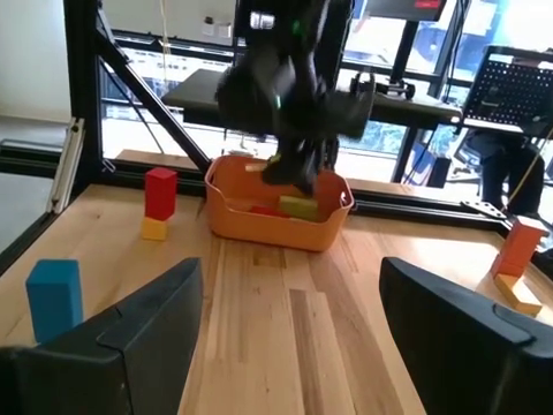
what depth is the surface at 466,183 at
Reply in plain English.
The surface at 466,183 sits 292 centimeters from the camera.
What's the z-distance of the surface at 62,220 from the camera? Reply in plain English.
The range from the camera to the surface at 62,220 is 50 centimeters.
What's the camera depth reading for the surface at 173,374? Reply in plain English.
The distance from the camera to the surface at 173,374 comes out to 8 centimeters.
